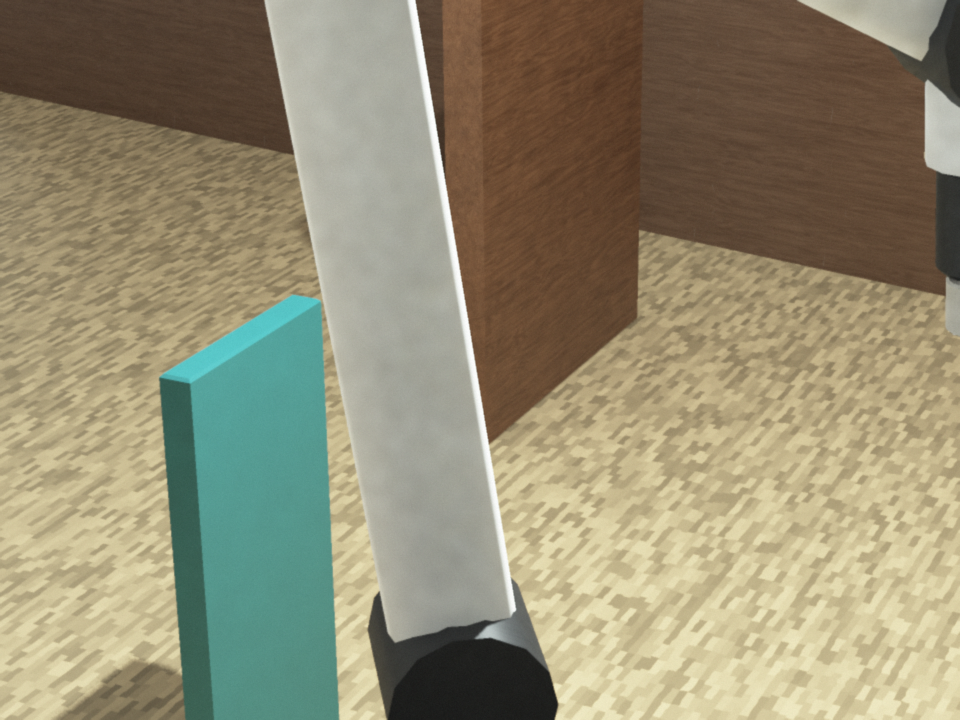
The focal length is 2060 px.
Q: does the point at column 330, row 81 exceed 0.57m in distance from the camera
A: yep
Q: How distant is the point at column 349, row 494 from the point at column 54, row 412 (m)? Just the number.
A: 0.71
Q: Measure the straight-line distance from the point at column 905, row 530 to the point at column 634, row 415. I need it in m. Just the number.
A: 0.66
